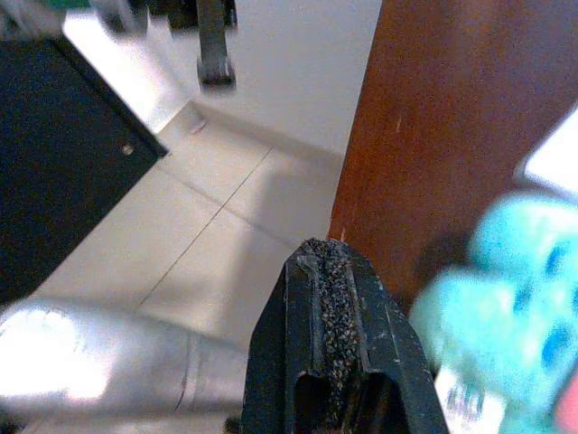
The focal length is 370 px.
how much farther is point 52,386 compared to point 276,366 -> 20.0 cm, approximately.
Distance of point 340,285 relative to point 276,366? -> About 2.4 cm, straight-line.
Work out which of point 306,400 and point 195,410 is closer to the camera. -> Point 306,400.
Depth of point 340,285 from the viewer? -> Estimated at 8.1 cm.
